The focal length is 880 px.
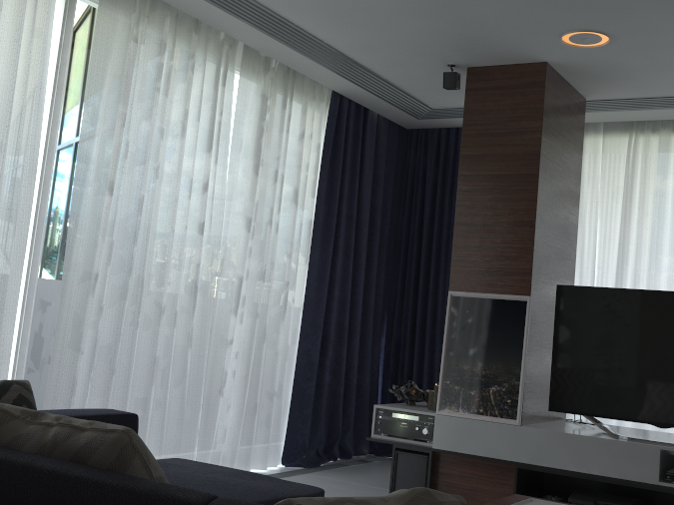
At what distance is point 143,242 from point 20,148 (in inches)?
33.2

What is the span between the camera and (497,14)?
4308mm

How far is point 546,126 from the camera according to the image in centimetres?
498

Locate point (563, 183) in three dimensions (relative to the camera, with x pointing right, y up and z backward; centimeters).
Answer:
(137, 42, -527)

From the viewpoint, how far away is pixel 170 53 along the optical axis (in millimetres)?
4782

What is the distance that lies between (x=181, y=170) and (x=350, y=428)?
2.53 m

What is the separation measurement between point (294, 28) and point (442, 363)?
2.06 m

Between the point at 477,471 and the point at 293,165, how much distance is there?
2256mm

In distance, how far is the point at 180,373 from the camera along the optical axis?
4955 millimetres

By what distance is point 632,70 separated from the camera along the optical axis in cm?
495

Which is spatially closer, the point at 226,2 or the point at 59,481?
the point at 59,481

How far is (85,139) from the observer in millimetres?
4321

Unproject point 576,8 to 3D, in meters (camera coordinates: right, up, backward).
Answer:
(1.15, 1.17, -4.12)

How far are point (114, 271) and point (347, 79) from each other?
2078 mm

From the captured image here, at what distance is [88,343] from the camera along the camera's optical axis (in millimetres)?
4419

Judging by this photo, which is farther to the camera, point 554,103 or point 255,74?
point 255,74

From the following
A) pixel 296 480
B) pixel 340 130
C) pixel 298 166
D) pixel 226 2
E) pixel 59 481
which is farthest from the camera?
pixel 340 130

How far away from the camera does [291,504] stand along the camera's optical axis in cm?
167

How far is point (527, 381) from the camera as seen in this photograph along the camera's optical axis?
4844 mm

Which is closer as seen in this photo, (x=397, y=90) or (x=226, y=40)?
(x=226, y=40)

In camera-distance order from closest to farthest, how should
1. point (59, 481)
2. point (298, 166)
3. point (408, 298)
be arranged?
point (59, 481) < point (298, 166) < point (408, 298)

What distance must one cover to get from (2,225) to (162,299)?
3.29ft

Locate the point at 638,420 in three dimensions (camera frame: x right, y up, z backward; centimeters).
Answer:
(159, -88, -460)
